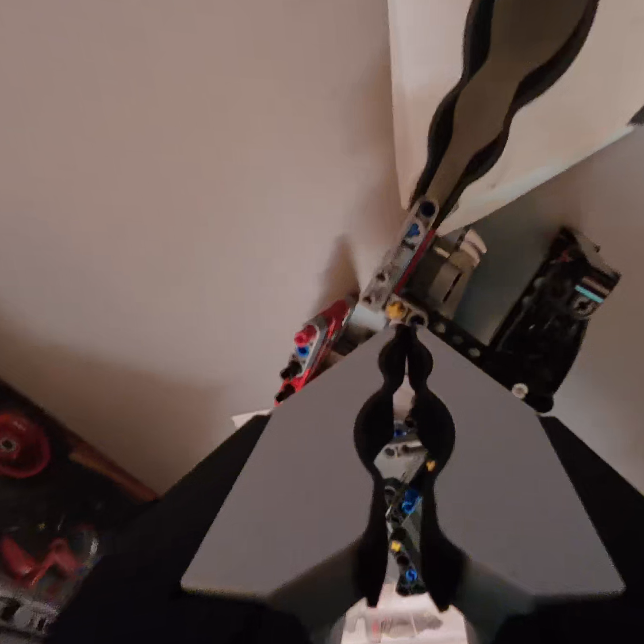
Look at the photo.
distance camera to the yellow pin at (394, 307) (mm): 154
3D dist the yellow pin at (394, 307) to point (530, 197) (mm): 78
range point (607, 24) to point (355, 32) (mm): 102
